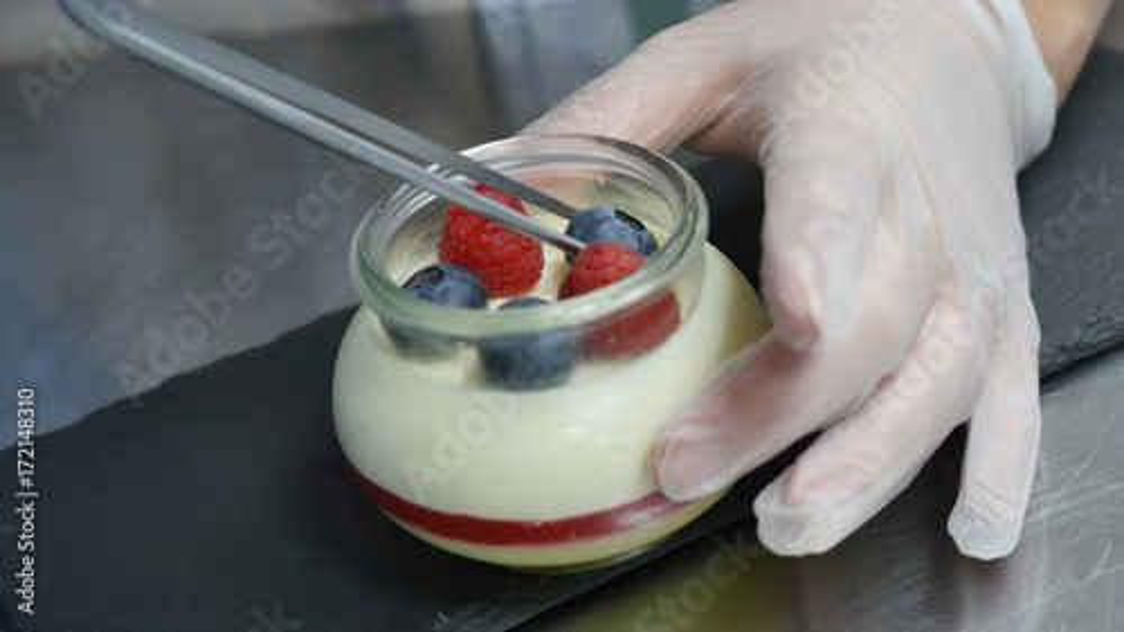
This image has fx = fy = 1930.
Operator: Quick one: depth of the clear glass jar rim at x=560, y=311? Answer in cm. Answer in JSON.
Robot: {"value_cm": 32}
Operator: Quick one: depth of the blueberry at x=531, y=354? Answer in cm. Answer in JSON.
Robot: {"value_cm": 33}
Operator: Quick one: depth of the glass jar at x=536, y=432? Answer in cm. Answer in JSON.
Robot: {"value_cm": 33}
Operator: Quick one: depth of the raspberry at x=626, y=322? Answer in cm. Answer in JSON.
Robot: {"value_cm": 33}
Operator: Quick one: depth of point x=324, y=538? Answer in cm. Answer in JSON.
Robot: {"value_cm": 38}
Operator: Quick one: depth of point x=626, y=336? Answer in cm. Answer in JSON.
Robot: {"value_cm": 33}
